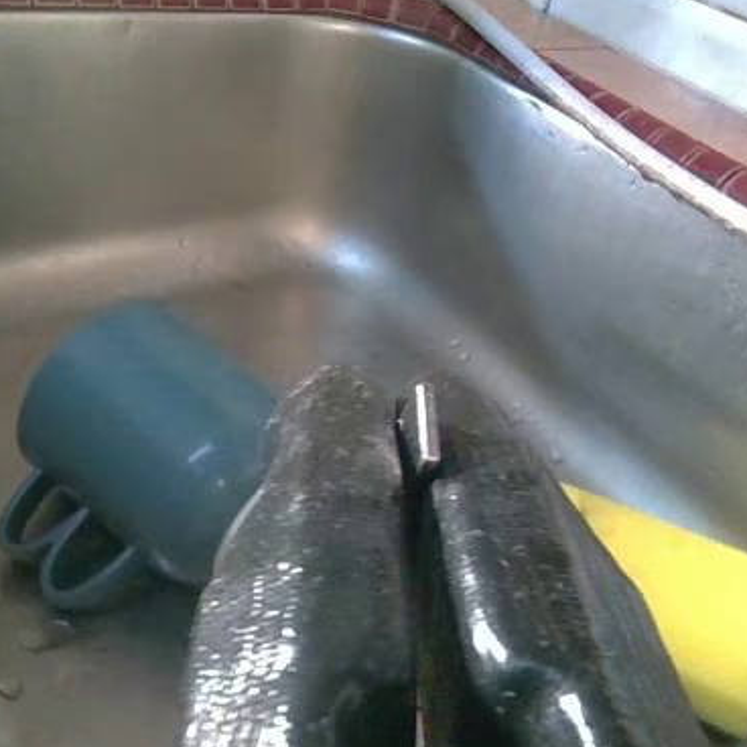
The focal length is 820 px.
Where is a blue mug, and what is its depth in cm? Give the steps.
Position in the image: (143, 421)
Edges: (52, 603), (198, 333)
Size in pixels = √((198 - 52)² + (603 - 333)²) = 307 px
Actual size ≈ 11.3 cm
Depth = focal length × actual size / size in pixels = 820 × 11.3 / 307 = 30.2 cm
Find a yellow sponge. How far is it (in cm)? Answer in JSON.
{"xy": [711, 597], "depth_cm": 31.0}
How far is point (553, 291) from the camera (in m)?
0.393
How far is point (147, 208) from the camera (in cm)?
44.5
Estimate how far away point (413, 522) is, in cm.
7.1
